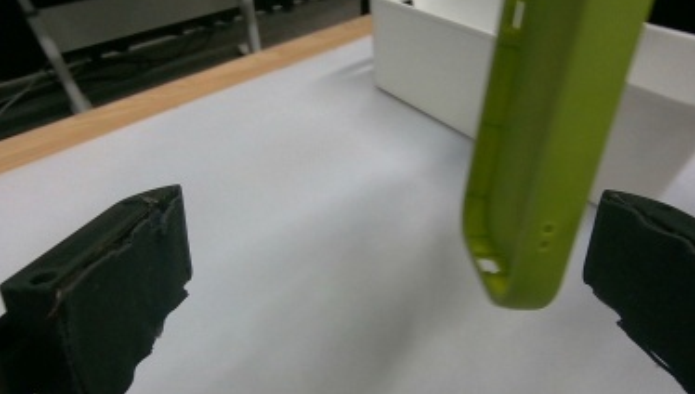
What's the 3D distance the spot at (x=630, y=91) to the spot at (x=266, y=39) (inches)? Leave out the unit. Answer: 82
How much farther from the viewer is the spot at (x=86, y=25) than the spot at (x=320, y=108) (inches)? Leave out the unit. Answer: 40
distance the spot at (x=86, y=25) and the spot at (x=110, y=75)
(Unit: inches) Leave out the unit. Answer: 16
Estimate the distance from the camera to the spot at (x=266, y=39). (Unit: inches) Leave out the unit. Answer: 82
